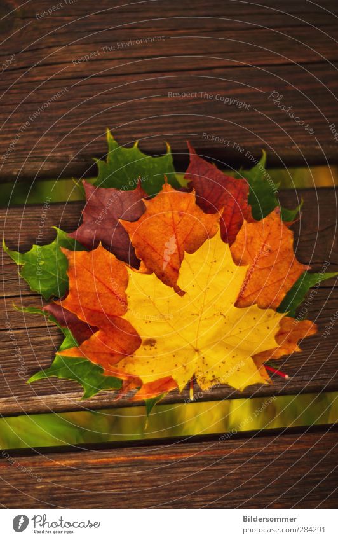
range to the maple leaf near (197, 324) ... 529 millimeters
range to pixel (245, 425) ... 609 millimeters
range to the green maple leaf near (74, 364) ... 574 millimeters
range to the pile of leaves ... 534 millimeters
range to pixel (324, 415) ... 614 millimeters
